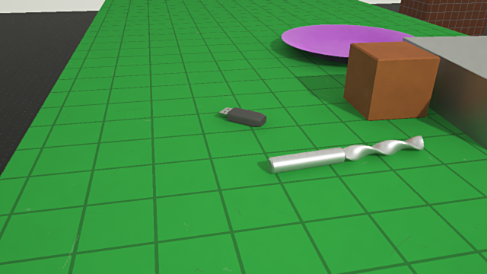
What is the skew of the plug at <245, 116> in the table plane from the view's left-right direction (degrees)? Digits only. 28
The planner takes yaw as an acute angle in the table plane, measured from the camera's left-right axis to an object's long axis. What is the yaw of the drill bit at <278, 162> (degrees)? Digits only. 17
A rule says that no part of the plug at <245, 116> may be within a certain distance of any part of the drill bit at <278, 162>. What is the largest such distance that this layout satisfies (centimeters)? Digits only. 6
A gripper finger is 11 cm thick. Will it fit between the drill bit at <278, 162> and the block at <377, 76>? no
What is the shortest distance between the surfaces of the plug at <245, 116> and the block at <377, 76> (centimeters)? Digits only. 9
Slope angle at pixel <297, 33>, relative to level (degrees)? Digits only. 19
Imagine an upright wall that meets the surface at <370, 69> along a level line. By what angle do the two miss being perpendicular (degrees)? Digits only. 90
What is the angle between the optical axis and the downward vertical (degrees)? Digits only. 63
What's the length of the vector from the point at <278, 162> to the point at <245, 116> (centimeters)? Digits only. 8
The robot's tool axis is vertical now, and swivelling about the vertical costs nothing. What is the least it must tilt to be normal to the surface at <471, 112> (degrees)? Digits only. 90
